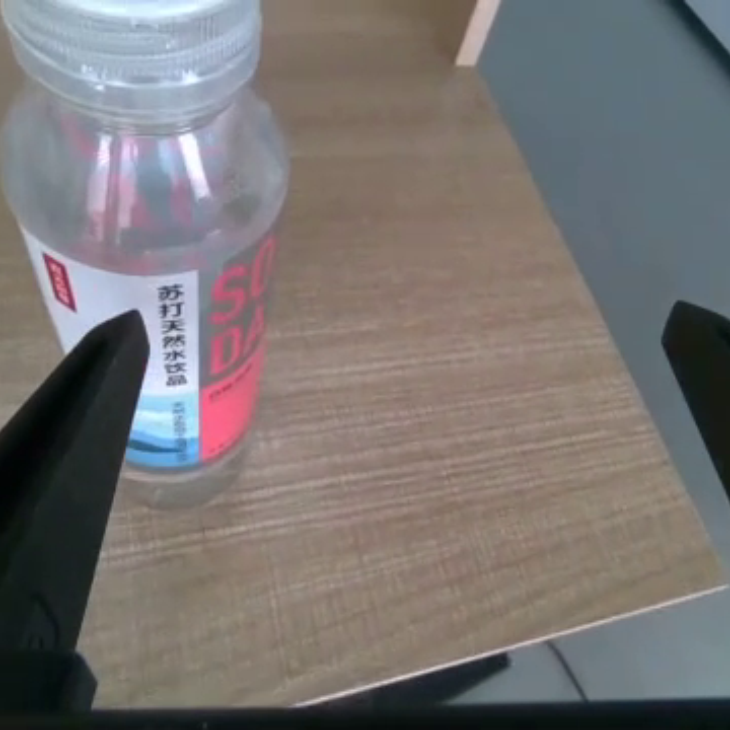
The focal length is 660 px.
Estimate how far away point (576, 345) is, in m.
0.333
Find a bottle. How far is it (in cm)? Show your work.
Pixel: (142, 264)
Edge pixels: (27, 250), (272, 250)
Span in the image = 272 − 27 = 245 px
Actual span ≈ 4.8 cm
Distance from the camera = focal length × actual span ÷ span in the image = 660 × 4.8 ÷ 245 = 12.9 cm
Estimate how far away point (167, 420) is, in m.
0.181
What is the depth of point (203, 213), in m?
0.121
